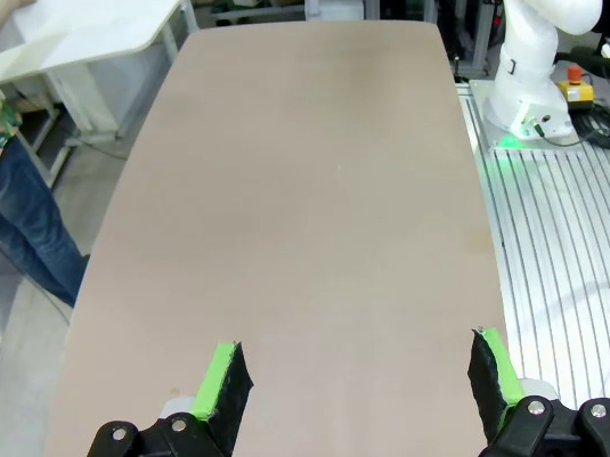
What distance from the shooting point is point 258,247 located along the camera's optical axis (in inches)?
22.71

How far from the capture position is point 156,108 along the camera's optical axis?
78.2 cm

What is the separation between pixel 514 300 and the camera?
63.3 cm

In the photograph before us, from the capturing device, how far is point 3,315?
160.8 cm

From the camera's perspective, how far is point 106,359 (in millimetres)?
502

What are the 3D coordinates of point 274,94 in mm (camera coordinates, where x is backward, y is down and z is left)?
(-763, -257, 60)

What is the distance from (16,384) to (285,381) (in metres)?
1.633

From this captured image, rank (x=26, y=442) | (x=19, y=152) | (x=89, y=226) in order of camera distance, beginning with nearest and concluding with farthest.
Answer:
(x=19, y=152)
(x=26, y=442)
(x=89, y=226)

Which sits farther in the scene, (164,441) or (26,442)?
(26,442)

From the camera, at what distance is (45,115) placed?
2301 millimetres

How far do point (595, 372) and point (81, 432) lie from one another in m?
0.782

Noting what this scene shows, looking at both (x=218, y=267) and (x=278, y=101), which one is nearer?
(x=218, y=267)

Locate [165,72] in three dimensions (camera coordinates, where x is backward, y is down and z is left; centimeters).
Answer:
(-240.3, -98.5, 88.7)

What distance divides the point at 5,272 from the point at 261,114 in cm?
183.8

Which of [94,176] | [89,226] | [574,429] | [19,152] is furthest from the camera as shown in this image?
[94,176]

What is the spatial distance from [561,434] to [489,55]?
232.3cm

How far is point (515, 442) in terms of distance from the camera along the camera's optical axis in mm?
73

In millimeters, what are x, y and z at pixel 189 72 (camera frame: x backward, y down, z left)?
(-844, -342, 255)

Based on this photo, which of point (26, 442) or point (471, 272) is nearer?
point (471, 272)

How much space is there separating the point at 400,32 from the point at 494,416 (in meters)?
0.926

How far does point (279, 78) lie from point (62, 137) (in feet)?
6.655

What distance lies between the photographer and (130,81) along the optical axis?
213.2 cm

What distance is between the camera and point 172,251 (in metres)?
0.588
